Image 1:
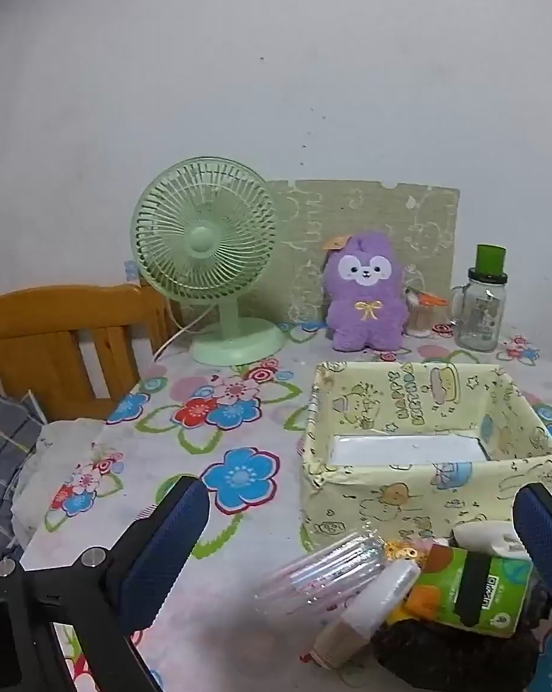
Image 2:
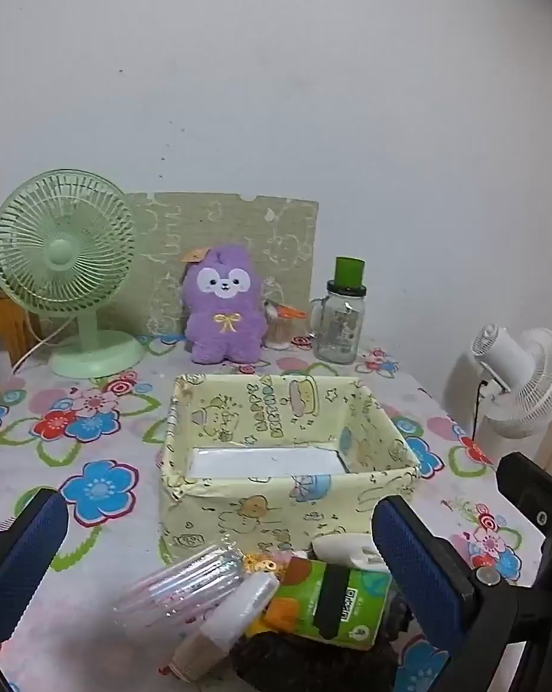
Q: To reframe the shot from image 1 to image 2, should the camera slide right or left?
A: right
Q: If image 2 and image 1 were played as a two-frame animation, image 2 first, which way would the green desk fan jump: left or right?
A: right
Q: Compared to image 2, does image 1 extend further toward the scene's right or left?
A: left
